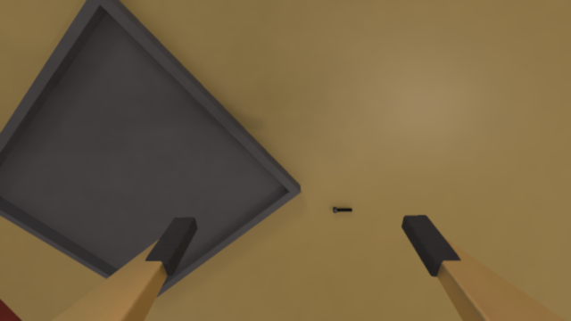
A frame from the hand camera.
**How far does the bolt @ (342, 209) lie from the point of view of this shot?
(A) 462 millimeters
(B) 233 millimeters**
B

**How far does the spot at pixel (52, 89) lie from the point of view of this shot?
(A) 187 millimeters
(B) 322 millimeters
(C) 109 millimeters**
A

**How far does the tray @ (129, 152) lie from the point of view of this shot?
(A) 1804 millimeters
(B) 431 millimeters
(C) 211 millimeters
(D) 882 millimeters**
C

